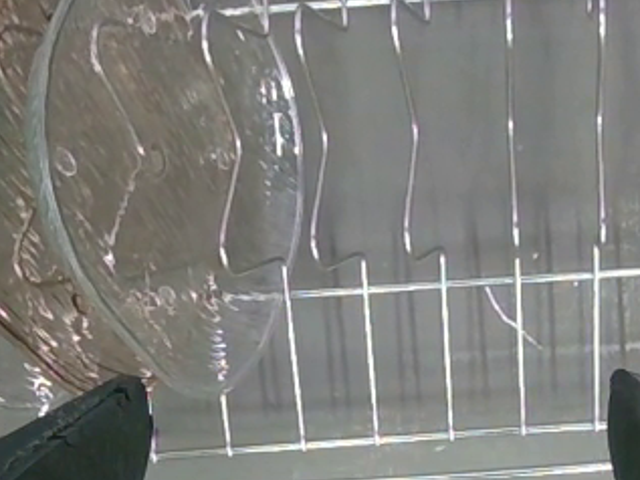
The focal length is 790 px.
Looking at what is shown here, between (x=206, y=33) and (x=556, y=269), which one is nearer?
(x=206, y=33)

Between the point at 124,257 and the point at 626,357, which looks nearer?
the point at 124,257

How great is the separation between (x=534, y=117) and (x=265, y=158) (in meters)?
0.11

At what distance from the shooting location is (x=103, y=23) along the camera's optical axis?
24.1 centimetres

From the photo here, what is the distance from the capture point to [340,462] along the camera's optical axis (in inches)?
13.37

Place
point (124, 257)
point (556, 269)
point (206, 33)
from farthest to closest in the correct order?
point (556, 269), point (206, 33), point (124, 257)

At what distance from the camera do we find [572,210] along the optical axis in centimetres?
32.6

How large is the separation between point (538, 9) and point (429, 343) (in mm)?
145

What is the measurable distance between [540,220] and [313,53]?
116mm

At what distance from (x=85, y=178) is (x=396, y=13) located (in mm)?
153

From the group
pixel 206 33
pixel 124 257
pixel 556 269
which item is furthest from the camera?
pixel 556 269

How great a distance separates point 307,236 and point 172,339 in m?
0.08

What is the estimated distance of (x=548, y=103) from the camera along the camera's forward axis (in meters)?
0.32

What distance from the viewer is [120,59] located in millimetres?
252

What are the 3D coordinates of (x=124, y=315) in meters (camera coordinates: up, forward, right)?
(-0.023, 0.241, -0.059)

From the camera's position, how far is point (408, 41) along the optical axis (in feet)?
1.07

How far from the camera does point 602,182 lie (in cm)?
32.3

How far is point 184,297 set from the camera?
287 mm

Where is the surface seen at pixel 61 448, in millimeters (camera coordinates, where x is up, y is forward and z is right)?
(-29, 110, -36)

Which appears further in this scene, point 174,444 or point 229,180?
point 174,444

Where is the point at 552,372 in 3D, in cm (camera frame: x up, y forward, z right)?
(-5.7, 33.1, 10.0)

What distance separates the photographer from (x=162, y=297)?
0.892 ft

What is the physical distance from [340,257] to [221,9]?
10.9 cm
